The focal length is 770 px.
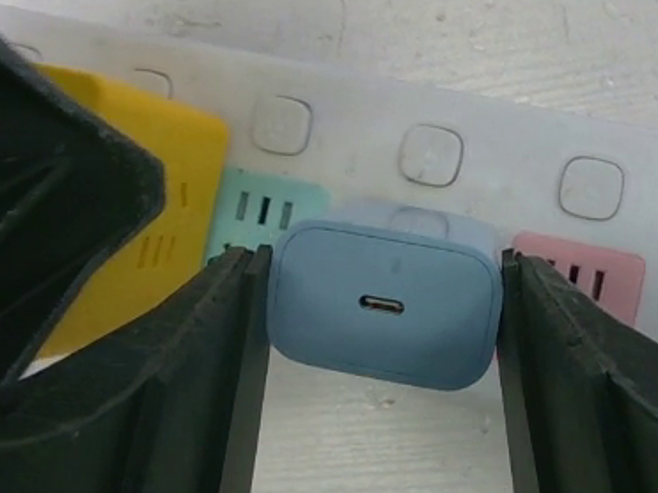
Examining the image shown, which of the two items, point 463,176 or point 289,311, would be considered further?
point 463,176

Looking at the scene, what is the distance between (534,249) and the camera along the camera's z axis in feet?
0.637

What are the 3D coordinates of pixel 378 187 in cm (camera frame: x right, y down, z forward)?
(1.4, -1.6, 20.4)

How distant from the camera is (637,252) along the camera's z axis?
188 millimetres

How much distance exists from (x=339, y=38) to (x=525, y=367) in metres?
0.149

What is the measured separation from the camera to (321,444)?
24.1 centimetres

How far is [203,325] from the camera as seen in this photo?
0.347 feet

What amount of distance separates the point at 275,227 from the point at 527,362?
0.110 meters

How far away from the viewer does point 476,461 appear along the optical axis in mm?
230

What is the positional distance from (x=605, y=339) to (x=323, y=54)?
162 millimetres

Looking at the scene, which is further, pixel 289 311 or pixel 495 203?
pixel 495 203

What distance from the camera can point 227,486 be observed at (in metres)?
0.114

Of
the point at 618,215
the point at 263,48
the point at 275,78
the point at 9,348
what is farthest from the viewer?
the point at 263,48

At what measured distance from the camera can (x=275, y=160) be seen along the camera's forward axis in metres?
0.211

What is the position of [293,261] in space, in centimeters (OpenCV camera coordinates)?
(-0.6, 0.2, 14.1)

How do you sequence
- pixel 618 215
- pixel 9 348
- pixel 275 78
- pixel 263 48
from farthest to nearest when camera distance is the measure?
pixel 263 48
pixel 275 78
pixel 618 215
pixel 9 348

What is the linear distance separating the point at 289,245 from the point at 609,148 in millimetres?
94

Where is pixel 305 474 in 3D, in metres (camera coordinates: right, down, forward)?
(-0.006, 0.069, 0.243)

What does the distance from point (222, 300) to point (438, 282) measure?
0.040 m

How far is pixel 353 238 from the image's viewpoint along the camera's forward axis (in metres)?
0.138

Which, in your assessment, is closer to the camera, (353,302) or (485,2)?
(353,302)

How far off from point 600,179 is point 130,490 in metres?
0.149

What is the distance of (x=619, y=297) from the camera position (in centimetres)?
19.0
